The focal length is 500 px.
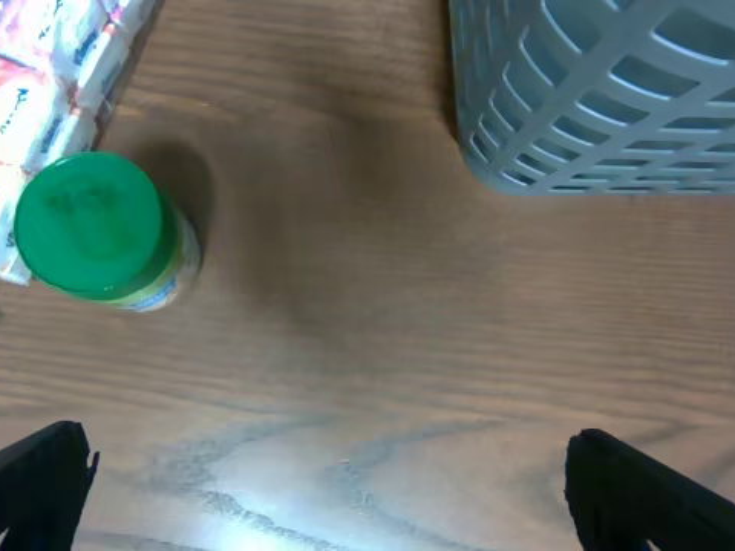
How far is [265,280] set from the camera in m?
0.300

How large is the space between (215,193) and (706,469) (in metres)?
0.341

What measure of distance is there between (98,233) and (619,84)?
21.0 centimetres

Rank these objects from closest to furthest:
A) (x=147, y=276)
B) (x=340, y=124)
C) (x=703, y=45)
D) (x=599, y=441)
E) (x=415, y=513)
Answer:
(x=599, y=441), (x=703, y=45), (x=147, y=276), (x=415, y=513), (x=340, y=124)

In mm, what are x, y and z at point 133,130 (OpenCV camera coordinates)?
(-150, -93, 307)

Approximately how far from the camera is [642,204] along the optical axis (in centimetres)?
33.5

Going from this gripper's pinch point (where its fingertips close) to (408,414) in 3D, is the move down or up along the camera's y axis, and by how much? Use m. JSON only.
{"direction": "down", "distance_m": 0.048}

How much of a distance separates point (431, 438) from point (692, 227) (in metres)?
0.218

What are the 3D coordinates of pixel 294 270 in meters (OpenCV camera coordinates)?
(-0.045, -0.003, 0.303)

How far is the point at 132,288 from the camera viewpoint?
221 millimetres

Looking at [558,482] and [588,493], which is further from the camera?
[558,482]

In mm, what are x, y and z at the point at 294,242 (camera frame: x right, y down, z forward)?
(-46, -20, 306)

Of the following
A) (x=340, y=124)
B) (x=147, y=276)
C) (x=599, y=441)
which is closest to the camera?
(x=599, y=441)

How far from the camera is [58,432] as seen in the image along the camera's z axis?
8.3 cm

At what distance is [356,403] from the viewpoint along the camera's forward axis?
0.294 m

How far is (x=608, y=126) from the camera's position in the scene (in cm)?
18.8

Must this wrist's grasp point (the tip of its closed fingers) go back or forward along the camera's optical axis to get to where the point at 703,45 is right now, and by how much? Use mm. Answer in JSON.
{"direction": "forward", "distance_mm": 42}

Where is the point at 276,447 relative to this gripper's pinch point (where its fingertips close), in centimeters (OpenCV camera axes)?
(-4.5, 6.6, 19.0)

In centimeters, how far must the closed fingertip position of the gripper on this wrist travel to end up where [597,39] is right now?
13.9

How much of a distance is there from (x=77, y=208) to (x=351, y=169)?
16.4cm

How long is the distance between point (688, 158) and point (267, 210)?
0.714 feet

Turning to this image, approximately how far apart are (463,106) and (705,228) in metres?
0.185

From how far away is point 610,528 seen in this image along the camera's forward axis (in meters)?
0.085

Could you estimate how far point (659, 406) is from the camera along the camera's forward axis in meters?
0.313

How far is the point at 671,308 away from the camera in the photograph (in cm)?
32.5

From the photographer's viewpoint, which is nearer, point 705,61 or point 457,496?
point 705,61

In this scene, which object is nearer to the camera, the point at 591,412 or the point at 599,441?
the point at 599,441
